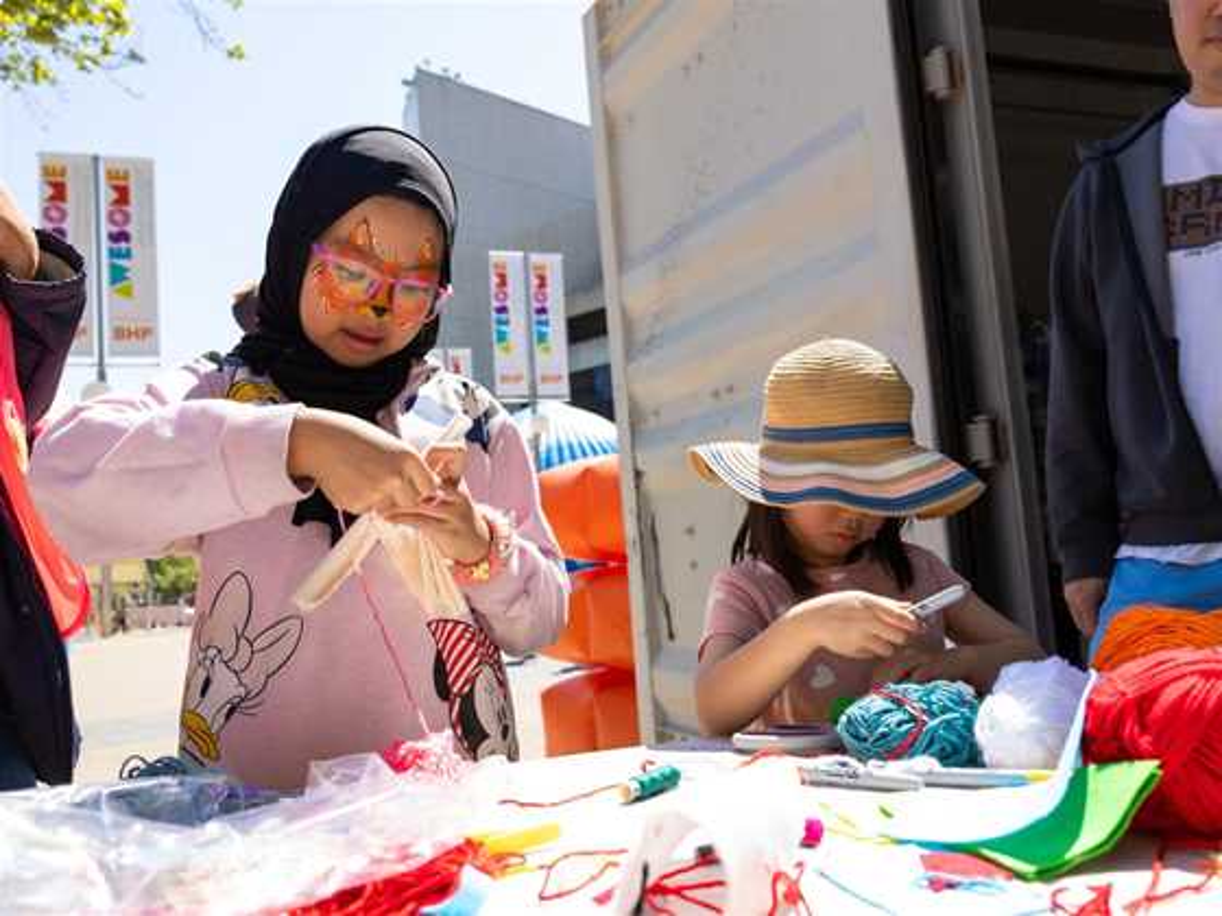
What is the Euclidean distance between the yarn ball at (913, 722) and pixel (1205, 323)?
0.7 meters.
How far does the camera sit from the straw hat with stripes?
2.0 meters.
Tell me how far it is between pixel (358, 382) and the white yarn ball at (1028, 714).
0.8 meters.
Depth of the green paper at (1076, 821) from the viewer?
1.3 meters.
Is the camera more than 0.7 meters away from the yarn ball at (913, 722)? Return a boolean.
True
